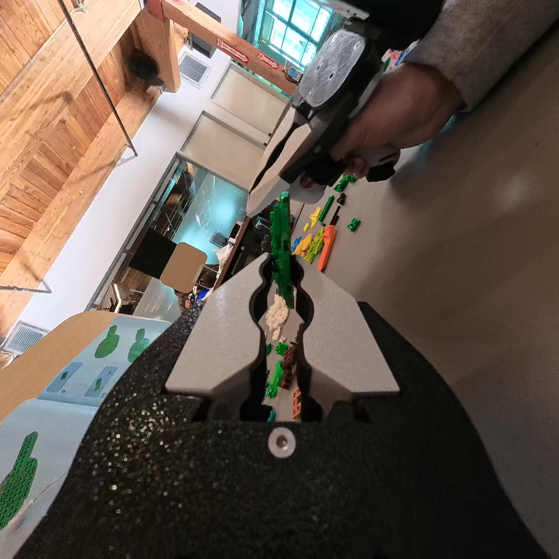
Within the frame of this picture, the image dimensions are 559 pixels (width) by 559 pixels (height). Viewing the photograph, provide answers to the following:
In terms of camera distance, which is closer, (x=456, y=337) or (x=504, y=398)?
(x=504, y=398)

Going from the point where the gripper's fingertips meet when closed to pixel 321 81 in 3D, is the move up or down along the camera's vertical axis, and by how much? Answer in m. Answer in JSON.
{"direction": "up", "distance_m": 0.131}

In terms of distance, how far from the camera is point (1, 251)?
2.94m

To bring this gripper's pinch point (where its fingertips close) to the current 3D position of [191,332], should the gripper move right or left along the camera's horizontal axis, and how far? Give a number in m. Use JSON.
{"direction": "left", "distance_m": 0.030}

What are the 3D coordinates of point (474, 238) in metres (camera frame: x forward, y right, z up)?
(0.125, 0.104, 0.022)

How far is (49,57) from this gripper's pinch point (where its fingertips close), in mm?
4006

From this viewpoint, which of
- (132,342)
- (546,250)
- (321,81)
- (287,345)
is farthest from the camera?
(132,342)

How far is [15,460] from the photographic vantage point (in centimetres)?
28.9

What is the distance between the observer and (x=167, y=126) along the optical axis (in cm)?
398.3

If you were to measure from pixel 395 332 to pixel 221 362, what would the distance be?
59mm

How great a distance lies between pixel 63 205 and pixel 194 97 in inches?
110.62

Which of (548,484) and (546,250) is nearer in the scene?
(548,484)

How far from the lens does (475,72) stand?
0.14 meters

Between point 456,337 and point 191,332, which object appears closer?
point 191,332

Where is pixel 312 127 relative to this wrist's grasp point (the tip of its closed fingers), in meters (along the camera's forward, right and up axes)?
(0.022, 0.024, 0.098)

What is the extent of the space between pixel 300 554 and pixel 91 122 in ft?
16.07

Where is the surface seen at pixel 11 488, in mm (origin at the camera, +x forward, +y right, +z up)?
(271, -310, -241)

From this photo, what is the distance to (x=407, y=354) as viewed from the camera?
73 millimetres

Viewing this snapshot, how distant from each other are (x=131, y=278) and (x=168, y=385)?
14.596ft

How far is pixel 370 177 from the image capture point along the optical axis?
0.23 meters

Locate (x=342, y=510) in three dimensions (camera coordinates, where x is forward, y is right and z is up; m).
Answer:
(0.041, 0.011, -0.040)

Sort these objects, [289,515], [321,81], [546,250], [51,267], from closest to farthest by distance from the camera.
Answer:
[289,515]
[546,250]
[321,81]
[51,267]

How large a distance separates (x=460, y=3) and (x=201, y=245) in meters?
4.20

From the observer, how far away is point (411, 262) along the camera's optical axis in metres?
0.16

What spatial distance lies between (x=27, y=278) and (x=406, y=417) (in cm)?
461.1

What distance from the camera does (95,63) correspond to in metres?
2.59

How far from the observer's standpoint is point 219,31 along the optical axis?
299.4 cm
